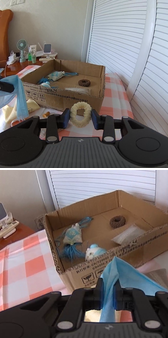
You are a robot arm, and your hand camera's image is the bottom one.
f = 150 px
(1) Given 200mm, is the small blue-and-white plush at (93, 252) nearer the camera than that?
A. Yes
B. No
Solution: B
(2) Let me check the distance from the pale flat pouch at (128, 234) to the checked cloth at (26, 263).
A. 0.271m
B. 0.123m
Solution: A
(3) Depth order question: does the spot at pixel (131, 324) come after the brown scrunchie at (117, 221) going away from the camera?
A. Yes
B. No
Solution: B
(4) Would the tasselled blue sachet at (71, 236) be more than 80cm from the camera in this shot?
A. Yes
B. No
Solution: B
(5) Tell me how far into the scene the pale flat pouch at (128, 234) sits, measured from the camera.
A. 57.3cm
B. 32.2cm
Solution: B
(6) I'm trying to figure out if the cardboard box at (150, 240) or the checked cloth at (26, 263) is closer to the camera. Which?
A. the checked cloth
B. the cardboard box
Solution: B
